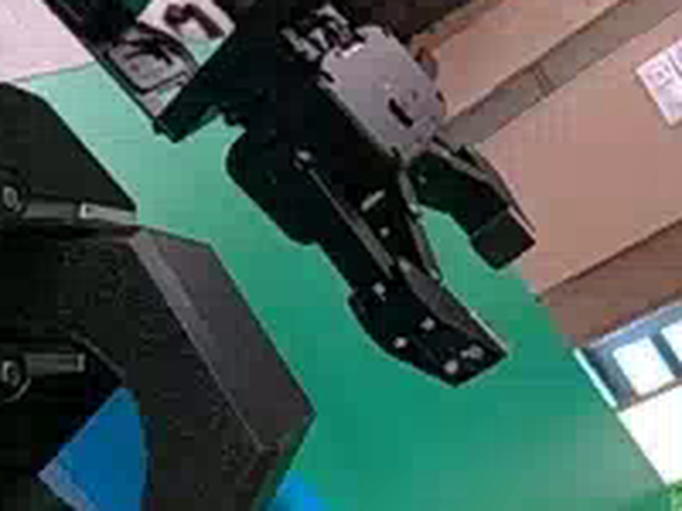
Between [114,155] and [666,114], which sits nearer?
[114,155]

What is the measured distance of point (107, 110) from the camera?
0.590 meters

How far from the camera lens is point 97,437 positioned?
355 mm

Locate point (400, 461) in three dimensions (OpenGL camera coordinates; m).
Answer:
(0.051, -0.175, -0.617)

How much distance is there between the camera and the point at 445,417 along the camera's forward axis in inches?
28.06

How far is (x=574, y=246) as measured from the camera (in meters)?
2.332

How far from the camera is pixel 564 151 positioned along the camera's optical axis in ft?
7.532

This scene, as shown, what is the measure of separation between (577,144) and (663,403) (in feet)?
3.414

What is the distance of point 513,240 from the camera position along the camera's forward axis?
0.354 meters

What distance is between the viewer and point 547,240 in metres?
2.362

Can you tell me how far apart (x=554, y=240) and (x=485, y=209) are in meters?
2.101

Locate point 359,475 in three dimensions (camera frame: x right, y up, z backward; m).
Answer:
(0.016, -0.172, -0.570)

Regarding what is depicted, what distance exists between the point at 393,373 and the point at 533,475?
0.231 meters

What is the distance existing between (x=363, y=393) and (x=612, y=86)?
6.197 ft

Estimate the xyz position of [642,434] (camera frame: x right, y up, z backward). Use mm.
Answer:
(622, -369, -1441)

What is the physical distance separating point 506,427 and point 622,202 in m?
1.656

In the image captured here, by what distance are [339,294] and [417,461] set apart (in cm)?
16.9

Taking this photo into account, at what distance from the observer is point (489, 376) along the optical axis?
2.754ft

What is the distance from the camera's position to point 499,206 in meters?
0.346

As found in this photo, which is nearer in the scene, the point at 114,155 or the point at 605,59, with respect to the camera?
the point at 114,155
